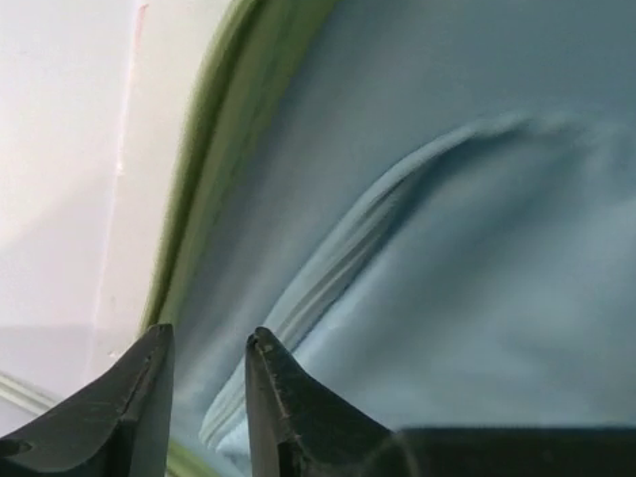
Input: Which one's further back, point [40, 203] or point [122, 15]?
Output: point [40, 203]
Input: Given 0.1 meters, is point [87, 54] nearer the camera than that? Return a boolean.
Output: false
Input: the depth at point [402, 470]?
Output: around 0.039 meters
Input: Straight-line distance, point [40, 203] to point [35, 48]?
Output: around 0.165 meters
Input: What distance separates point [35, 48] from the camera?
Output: around 0.307 meters
